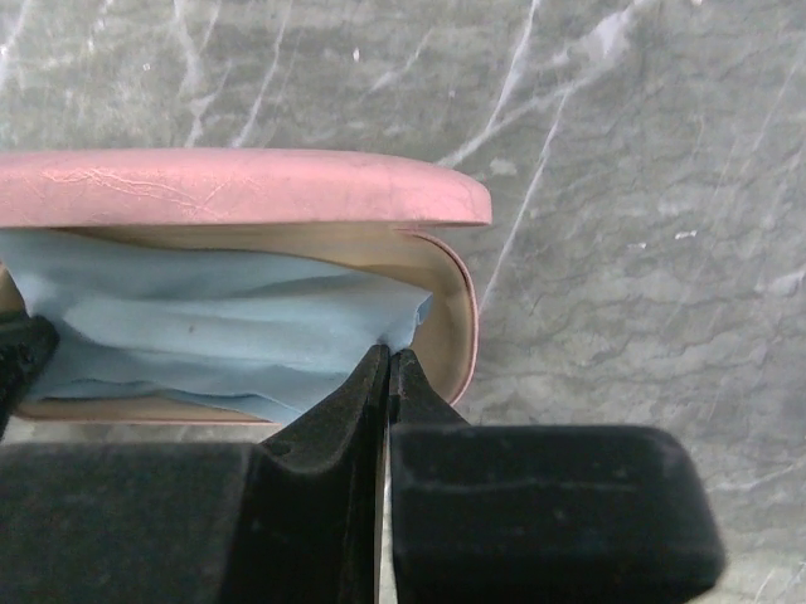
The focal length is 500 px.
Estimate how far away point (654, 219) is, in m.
0.169
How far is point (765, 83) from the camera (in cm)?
16.4
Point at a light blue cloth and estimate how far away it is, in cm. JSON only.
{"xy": [256, 334], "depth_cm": 15.6}
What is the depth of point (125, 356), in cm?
16.5
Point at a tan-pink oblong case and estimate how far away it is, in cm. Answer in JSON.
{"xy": [334, 206], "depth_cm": 10.5}
